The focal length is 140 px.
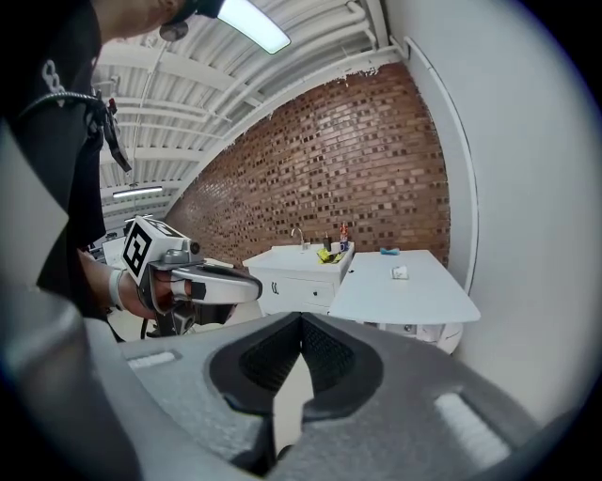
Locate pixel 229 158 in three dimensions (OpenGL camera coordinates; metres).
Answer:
(-1.142, 1.305, -1.918)

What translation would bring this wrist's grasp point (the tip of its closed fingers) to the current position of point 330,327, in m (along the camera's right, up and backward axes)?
(0.025, -0.002, 0.024)

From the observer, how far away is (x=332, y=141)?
1.17m

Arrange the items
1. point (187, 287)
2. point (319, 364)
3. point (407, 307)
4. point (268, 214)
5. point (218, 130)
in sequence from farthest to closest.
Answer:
point (218, 130) → point (268, 214) → point (407, 307) → point (187, 287) → point (319, 364)

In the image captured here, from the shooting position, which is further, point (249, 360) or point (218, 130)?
point (218, 130)

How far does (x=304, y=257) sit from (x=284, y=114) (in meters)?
1.64

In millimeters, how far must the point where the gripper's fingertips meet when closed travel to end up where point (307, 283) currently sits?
1019

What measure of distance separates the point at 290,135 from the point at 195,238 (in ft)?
11.02

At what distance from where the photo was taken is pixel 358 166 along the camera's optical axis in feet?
3.66

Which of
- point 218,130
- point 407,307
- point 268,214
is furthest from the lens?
point 218,130

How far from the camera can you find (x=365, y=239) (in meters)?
1.24

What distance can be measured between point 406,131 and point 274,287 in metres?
1.79

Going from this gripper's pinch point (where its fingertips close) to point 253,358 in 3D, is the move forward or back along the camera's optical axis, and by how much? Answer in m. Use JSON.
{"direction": "back", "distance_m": 0.048}

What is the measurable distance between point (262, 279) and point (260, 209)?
920 mm

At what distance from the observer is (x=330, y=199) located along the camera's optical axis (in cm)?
131.6

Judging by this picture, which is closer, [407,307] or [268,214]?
[407,307]

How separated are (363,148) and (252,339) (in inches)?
55.96

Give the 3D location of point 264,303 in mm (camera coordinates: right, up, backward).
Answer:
(-398, -677, -1440)

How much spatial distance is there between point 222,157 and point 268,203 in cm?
134.2

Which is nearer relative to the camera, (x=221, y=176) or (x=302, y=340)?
(x=302, y=340)

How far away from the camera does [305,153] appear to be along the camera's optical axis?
132.6 cm

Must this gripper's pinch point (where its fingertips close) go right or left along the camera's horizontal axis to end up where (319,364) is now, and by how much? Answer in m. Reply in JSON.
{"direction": "right", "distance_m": 0.019}

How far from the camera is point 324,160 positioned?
125.2 cm

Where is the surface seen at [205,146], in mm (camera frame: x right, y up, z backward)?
(-1985, 1967, -2292)

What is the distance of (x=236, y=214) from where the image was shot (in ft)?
6.79

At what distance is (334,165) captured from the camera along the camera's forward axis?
3.999 feet

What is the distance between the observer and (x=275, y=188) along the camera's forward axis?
5.262 ft
